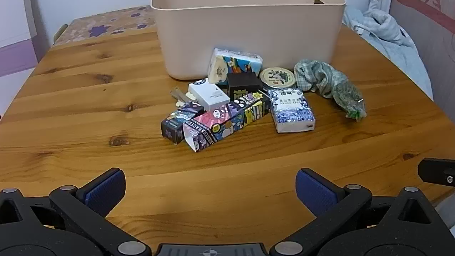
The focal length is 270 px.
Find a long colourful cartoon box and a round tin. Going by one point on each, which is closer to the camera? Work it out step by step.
Long colourful cartoon box: at (229, 121), depth: about 30.4 cm
Round tin: at (277, 78), depth: about 36.6 cm
Compare the depths: 30.4 < 36.6
Closer to the camera: long colourful cartoon box
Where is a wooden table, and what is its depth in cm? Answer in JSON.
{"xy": [86, 95], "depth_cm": 39.8}
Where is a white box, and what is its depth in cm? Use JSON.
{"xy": [210, 96], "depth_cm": 34.8}
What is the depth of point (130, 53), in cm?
49.7
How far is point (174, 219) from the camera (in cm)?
23.1
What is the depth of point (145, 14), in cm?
69.0
